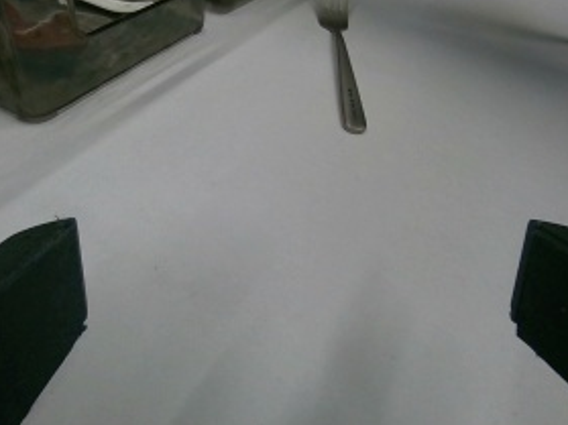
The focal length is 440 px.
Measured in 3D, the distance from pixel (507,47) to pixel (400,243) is ten inches.
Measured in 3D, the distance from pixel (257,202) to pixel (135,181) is two inches.
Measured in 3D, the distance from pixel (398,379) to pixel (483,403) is one inch.
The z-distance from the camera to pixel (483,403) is six inches.
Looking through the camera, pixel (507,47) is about fourteen inches away.
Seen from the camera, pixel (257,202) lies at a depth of eight inches.
